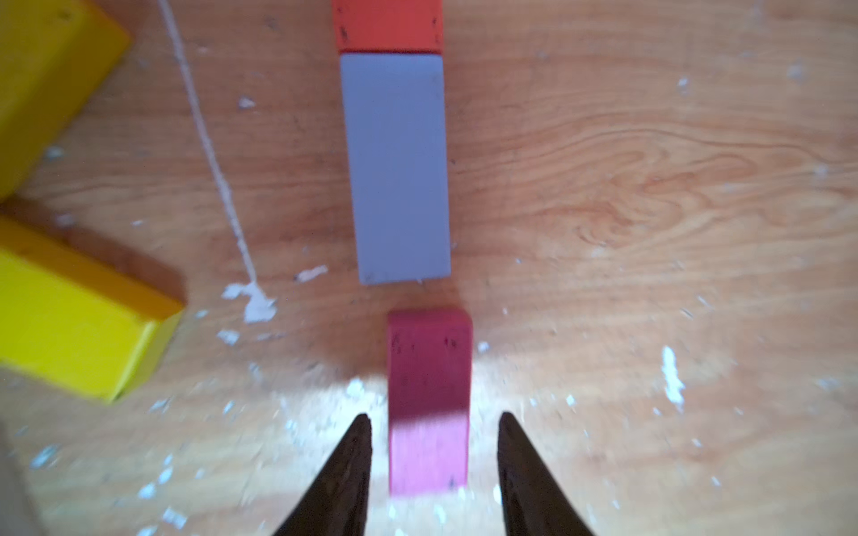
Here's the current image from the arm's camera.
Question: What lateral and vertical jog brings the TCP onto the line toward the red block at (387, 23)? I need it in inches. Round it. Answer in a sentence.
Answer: For the TCP to aim directly at the red block at (387, 23), the required in-plane correction is 1 inch to the left and 4 inches up.

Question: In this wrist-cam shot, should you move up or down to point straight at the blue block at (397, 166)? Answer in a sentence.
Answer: In the wrist camera frame, the gripper points at the blue block at (397, 166) by going up.

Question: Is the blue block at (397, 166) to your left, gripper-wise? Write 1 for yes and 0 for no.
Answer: 1

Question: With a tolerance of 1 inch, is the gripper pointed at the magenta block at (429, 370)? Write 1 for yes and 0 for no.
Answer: 1

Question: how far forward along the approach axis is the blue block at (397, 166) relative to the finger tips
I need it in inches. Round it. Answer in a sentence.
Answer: Measured along the approach axis, the fingertips are short of the blue block at (397, 166) by 1 inch.

